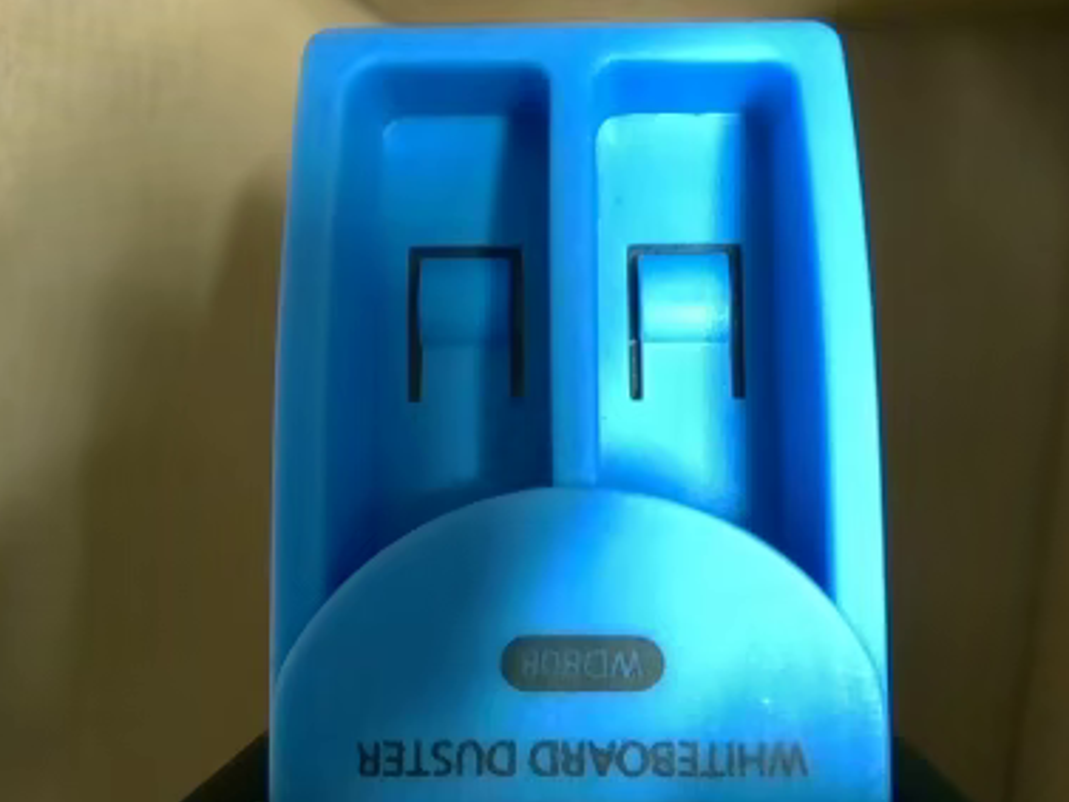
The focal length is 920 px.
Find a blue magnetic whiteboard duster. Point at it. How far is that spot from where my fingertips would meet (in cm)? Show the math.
Where the fingertips would meet: at (561, 780), depth ≈ 9.5 cm
Blue magnetic whiteboard duster: at (579, 766), depth ≈ 7.0 cm
Forward = object depth - fingertip depth = 7.0 - 9.5 = -2.5 cm
Right of the fingertips ≈ 0.2 cm
Down from the fingertips ≈ -1.0 cm
Distance = √(forward² + right² + down²) = √((-2.5)² + 0.2² + (-1.0)²) = 2.7 cm
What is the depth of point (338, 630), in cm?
7.2
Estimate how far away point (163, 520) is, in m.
0.137
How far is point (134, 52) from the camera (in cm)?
11.9
